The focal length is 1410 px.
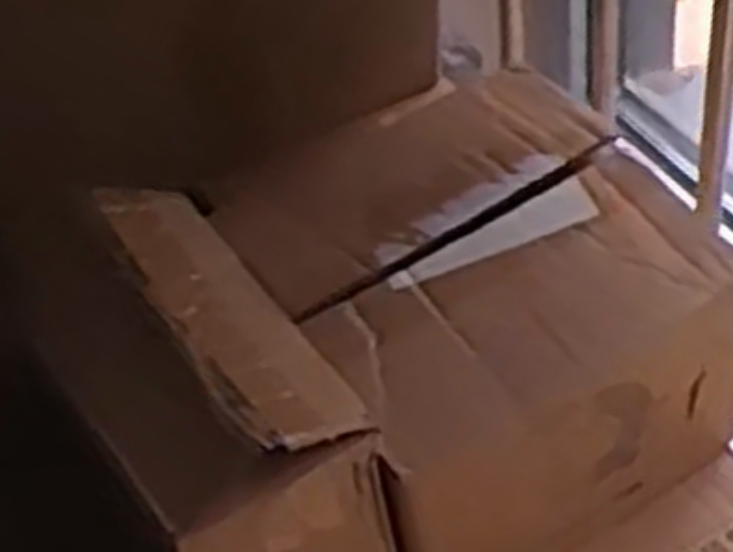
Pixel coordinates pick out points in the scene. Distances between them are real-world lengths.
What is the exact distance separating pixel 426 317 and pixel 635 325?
11.3 cm

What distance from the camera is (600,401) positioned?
2.483ft

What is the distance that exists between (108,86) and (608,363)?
40.8cm

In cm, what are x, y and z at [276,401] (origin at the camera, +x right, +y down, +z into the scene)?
(-4.2, 5.9, 67.2)

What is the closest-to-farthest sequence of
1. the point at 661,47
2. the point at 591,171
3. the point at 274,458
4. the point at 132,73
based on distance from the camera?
the point at 274,458 < the point at 591,171 < the point at 132,73 < the point at 661,47

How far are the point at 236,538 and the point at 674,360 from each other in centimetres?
26.3

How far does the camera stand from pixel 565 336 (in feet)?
2.428

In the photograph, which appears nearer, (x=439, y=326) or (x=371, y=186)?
(x=439, y=326)

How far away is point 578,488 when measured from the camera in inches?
32.04

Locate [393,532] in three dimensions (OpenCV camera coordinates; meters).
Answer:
(0.014, 0.136, 0.741)

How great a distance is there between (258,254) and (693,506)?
1.004 feet

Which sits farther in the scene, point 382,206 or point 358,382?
point 382,206

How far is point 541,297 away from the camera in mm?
752

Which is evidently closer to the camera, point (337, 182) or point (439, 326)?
point (439, 326)

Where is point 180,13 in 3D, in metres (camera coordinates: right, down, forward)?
(-0.119, -0.168, 0.927)

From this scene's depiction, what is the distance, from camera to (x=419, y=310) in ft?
2.523

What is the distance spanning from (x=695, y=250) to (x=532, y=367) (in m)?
0.117

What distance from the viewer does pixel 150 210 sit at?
79.8 cm

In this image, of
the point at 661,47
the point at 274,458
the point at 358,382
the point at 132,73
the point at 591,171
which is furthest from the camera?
the point at 661,47

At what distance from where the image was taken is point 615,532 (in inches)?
33.12

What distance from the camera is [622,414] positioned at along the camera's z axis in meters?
0.779

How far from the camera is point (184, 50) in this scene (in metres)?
0.951
